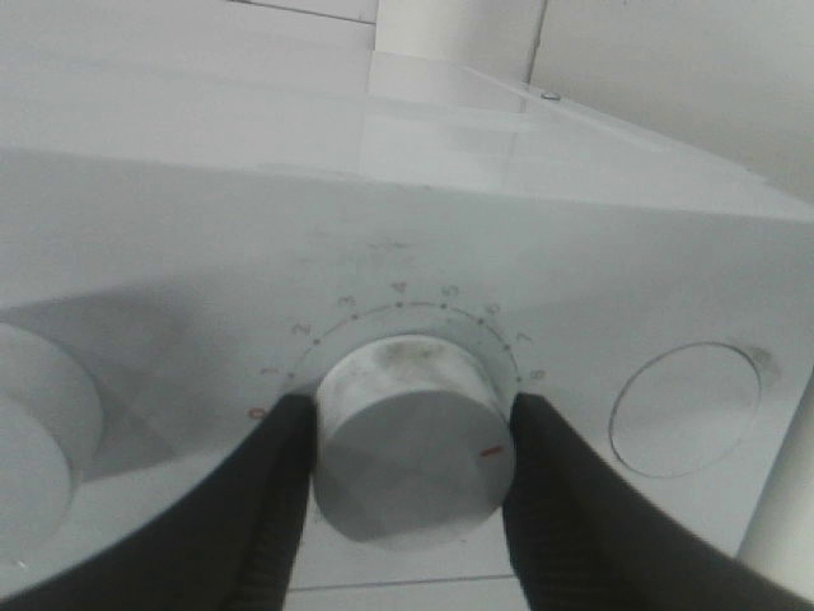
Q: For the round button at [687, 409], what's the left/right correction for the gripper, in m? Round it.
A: Around 0.06m to the right.
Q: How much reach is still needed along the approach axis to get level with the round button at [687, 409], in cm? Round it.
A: About 1cm.
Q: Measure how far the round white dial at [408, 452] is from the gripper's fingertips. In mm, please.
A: 16mm away.
